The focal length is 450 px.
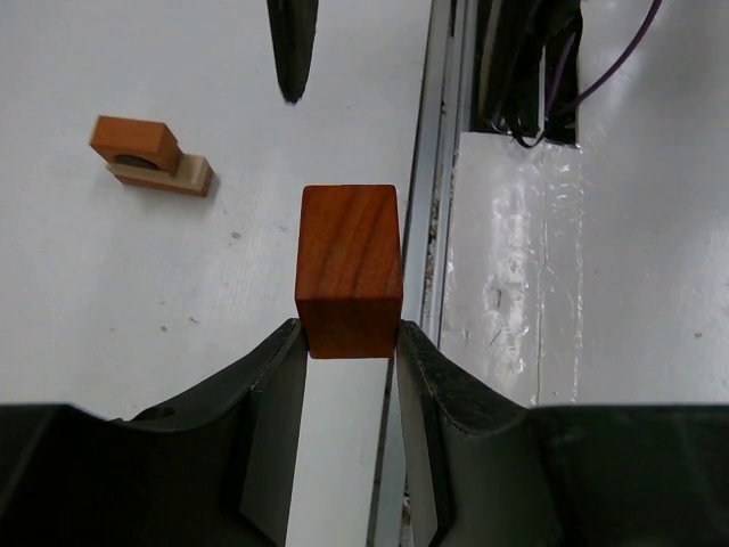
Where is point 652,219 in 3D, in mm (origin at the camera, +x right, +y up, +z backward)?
(283, 60, -440)

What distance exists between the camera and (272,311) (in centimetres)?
40.9

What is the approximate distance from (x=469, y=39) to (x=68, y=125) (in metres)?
0.44

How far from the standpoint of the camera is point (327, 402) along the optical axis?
0.39 metres

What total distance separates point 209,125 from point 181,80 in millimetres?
65

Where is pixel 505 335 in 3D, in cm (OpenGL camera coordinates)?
(12.5, -5.1, -40.6)

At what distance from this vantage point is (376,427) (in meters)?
0.39

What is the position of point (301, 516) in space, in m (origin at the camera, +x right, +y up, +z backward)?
(-0.055, -0.195, -0.365)

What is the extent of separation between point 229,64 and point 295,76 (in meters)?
0.42

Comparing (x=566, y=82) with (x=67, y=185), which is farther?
(x=566, y=82)

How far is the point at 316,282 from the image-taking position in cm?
12.4

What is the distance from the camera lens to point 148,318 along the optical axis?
0.40 metres

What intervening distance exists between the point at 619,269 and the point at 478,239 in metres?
0.14

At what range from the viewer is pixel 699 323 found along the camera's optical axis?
0.41 meters

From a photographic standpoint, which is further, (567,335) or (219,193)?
(219,193)

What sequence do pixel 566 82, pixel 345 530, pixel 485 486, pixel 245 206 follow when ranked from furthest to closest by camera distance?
1. pixel 566 82
2. pixel 245 206
3. pixel 345 530
4. pixel 485 486

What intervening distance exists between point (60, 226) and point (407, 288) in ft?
1.11

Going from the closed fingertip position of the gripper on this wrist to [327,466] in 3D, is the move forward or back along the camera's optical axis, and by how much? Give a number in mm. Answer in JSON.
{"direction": "forward", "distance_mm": 226}

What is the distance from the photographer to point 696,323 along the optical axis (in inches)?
16.30

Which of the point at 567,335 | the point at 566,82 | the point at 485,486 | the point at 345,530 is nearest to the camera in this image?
the point at 485,486

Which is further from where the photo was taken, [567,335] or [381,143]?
[381,143]

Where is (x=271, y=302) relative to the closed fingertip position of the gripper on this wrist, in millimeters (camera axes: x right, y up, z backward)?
(-83, -5, -262)

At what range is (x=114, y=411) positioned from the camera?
0.38 meters

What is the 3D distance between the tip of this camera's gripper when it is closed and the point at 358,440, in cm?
26.2

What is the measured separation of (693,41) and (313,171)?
0.45m

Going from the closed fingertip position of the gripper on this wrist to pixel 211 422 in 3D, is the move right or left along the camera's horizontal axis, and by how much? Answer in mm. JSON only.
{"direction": "left", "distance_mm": 17}

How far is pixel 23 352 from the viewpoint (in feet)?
1.29
